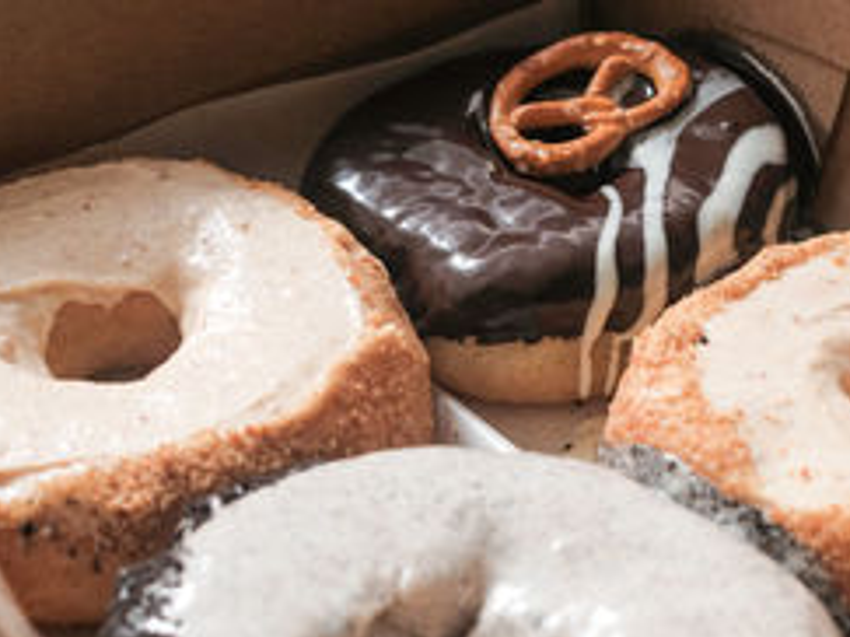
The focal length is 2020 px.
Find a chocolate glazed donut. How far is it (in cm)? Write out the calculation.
Position in the image: (564, 222)
Endpoints: (327, 211), (806, 183)
Size in pixels = √((806 - 327)² + (211 - 183)²) = 480 px
Physical size ≈ 8.2 cm
Depth = focal length × physical size / size in pixels = 2020 × 8.2 / 480 = 34.5 cm
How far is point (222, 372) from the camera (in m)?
0.306
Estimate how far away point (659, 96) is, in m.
0.360
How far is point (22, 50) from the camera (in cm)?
32.8
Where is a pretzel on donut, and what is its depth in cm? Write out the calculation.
Position in the image: (582, 106)
Endpoints: (494, 138), (680, 61)
Size in pixels = √((680 - 494)² + (138 - 61)²) = 201 px
Physical size ≈ 3.6 cm
Depth = focal length × physical size / size in pixels = 2020 × 3.6 / 201 = 36.2 cm
